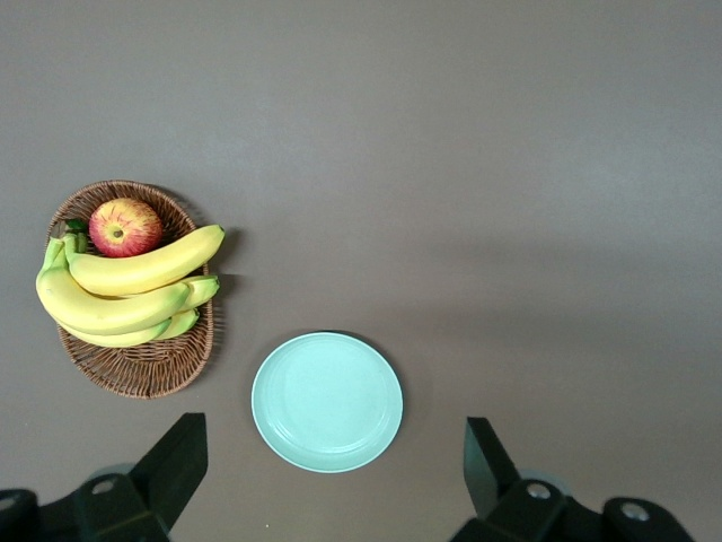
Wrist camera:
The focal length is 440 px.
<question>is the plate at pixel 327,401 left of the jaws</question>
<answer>yes</answer>
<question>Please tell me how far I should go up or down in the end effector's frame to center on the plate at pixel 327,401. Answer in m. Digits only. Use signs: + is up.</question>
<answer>-0.145</answer>
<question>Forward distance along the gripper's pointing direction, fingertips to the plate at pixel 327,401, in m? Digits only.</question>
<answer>0.417</answer>
